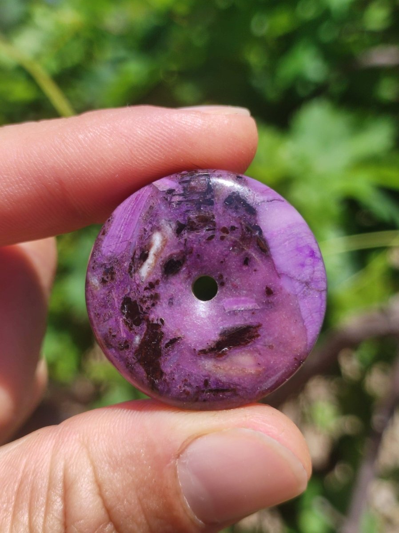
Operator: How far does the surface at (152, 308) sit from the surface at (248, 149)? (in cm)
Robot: 3.4
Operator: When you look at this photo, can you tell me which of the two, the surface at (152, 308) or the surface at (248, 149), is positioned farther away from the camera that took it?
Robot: surface at (248, 149)
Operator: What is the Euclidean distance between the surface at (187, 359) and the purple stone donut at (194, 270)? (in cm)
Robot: 1.2
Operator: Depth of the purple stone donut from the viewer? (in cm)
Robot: 8.7
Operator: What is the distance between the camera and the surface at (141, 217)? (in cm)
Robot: 8.9
